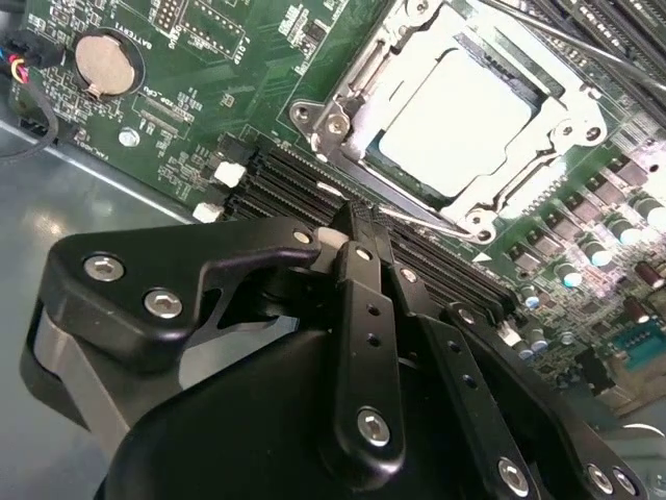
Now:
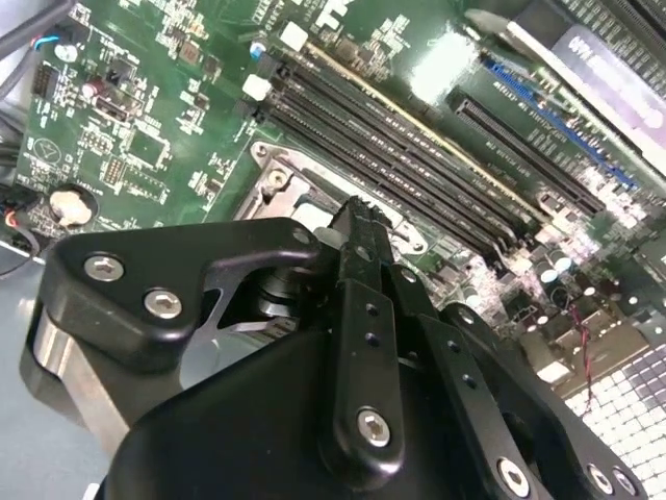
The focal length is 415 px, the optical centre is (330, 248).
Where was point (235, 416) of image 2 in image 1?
on the gripper
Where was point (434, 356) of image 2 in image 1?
on the gripper
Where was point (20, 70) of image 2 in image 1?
out of view
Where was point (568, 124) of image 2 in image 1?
out of view
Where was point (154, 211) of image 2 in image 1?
[224, 78]
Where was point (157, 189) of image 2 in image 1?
[232, 37]
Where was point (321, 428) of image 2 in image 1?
on the gripper
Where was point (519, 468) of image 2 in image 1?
on the gripper
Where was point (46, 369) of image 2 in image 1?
on the gripper
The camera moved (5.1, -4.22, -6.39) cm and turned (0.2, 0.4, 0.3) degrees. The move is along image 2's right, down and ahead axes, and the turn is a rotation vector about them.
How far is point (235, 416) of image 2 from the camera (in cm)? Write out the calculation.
In image 1: it moves with the camera, so can't triangulate
Estimated depth ≈ 6.2 cm
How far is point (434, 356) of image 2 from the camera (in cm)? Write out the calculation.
In image 1: it moves with the camera, so can't triangulate
Estimated depth ≈ 8.7 cm
